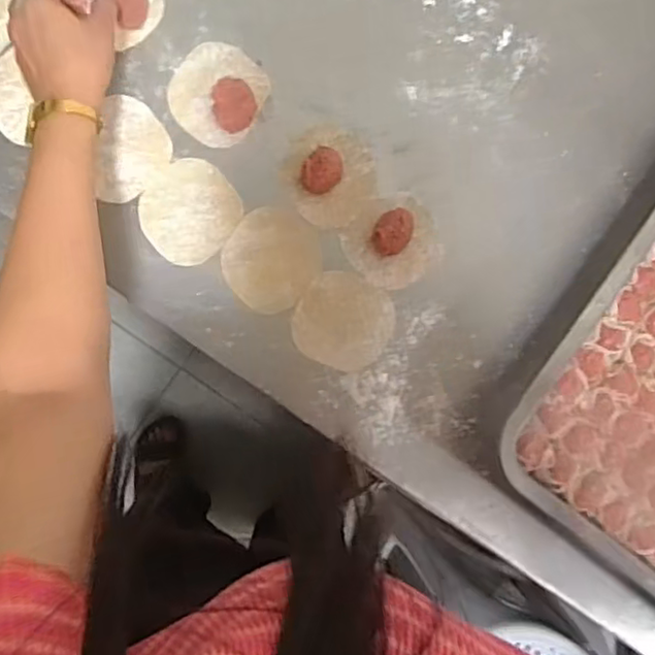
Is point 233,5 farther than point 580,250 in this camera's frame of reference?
No

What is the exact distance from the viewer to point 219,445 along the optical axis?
4.422ft

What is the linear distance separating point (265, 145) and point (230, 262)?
104 mm

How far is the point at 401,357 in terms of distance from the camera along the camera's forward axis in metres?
0.58

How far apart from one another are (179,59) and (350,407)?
0.33 metres

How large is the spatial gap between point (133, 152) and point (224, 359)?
0.19 m

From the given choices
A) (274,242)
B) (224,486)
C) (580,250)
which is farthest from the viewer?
(224,486)

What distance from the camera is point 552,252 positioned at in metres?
0.61

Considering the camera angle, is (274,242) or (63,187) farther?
(274,242)

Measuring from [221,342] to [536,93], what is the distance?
14.10 inches

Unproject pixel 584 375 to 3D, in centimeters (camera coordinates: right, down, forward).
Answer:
(20.8, 3.8, 57.5)

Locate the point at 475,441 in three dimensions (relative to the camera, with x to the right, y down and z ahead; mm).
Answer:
(124, 97, 595)

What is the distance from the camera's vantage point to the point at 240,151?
0.55 metres

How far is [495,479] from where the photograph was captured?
0.59m

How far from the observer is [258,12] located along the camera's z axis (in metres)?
0.56

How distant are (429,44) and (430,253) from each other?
185mm

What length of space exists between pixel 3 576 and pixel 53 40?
0.36m

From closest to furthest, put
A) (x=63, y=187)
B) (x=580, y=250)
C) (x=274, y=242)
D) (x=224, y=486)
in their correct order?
(x=63, y=187) → (x=274, y=242) → (x=580, y=250) → (x=224, y=486)

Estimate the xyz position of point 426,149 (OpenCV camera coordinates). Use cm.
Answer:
(8.3, -15.6, 58.5)

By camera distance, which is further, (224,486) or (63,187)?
(224,486)

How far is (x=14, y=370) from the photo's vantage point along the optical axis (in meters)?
0.34

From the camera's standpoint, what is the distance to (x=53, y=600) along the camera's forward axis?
218 millimetres

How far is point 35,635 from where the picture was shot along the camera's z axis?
200mm
